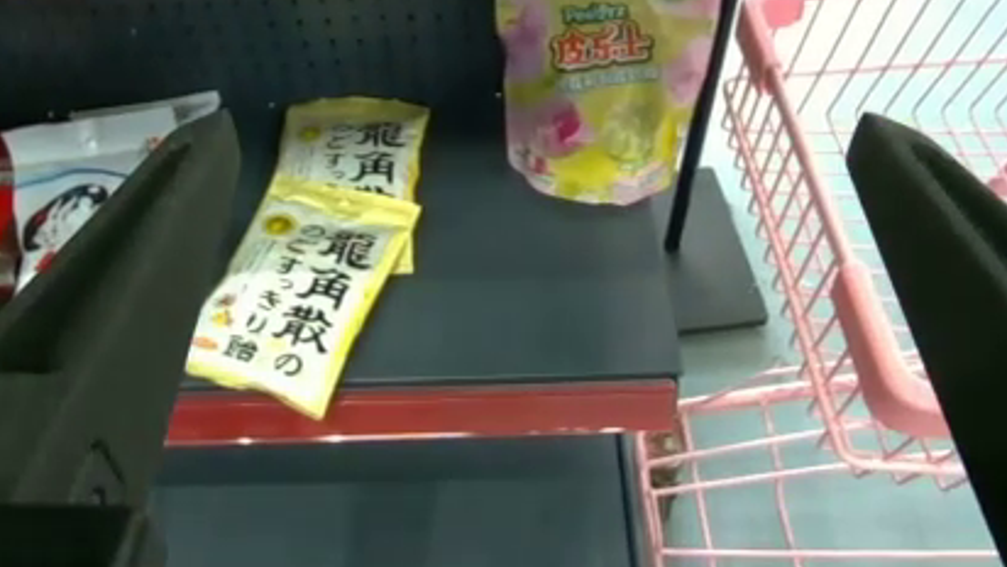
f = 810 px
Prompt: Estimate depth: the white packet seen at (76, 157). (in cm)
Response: Roughly 67.3cm from the viewpoint.

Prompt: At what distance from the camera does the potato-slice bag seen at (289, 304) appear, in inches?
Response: The camera is 23.9in from the potato-slice bag seen at (289, 304).

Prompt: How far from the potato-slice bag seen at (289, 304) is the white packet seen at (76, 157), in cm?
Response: It's about 23.3cm.

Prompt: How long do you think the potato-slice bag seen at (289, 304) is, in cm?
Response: About 17.7cm, I think.

